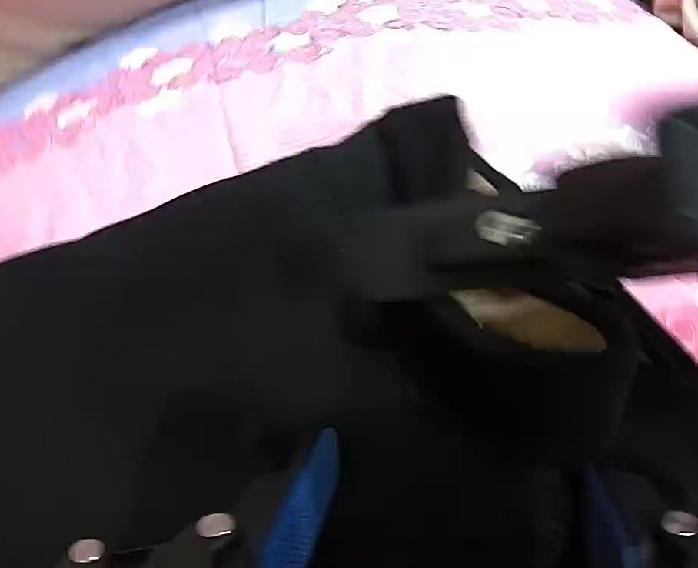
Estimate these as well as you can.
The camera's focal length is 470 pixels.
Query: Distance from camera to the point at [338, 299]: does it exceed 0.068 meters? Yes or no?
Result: yes
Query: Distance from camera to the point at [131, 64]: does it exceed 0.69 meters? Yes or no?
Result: no
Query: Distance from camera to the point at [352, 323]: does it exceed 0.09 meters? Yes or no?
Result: yes
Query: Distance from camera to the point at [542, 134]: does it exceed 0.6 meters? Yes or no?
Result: no
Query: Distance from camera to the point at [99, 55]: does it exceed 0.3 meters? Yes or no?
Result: yes
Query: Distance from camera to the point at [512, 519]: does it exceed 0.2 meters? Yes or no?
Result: no
